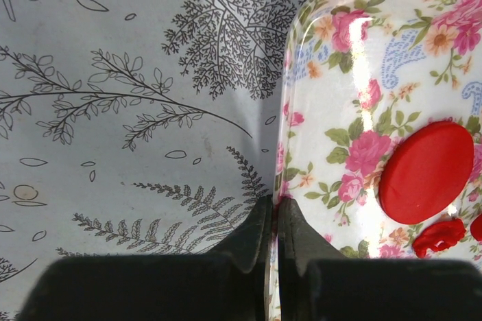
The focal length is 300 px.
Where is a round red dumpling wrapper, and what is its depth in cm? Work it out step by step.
Position in the image: (428, 168)
Endpoints: (386, 213), (467, 132)
Size in pixels = sqrt((467 - 386)^2 + (213 - 132)^2) = 115 px
Actual size ≈ 6.4 cm
Distance from the camera = focal length * actual size / size in pixels = 300 * 6.4 / 115 = 16.7 cm
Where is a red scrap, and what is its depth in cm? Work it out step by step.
Position in the image: (440, 236)
Endpoints: (412, 247), (463, 226)
Size in pixels = sqrt((463 - 412)^2 + (247 - 226)^2) = 55 px
Actual size ≈ 3.9 cm
Distance from the camera = focal length * actual size / size in pixels = 300 * 3.9 / 55 = 21.3 cm
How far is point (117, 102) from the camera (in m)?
0.111
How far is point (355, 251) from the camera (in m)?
0.187
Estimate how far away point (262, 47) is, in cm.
11.7
